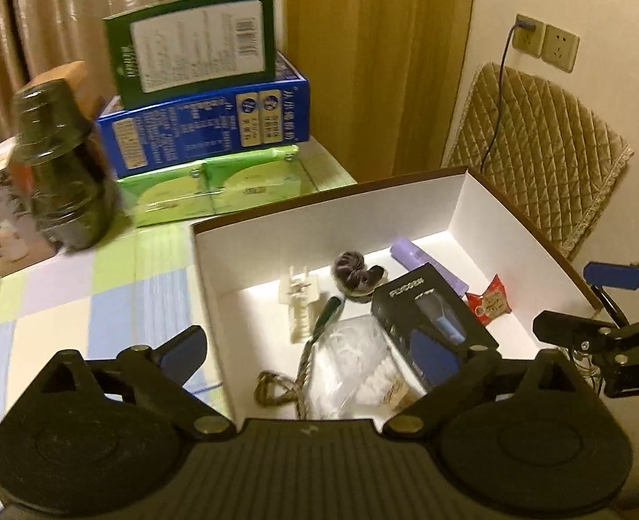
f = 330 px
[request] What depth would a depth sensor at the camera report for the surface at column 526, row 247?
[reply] 31.2cm
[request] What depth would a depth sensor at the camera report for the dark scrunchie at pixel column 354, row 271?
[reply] 35.4cm
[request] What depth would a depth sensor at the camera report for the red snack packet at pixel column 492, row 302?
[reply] 33.4cm
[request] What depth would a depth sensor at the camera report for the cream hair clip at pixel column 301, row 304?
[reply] 32.3cm
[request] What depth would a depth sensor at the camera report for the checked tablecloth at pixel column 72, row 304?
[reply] 34.5cm
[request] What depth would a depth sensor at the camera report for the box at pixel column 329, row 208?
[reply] 33.4cm
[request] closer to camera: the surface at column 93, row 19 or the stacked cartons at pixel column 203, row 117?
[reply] the stacked cartons at pixel column 203, row 117
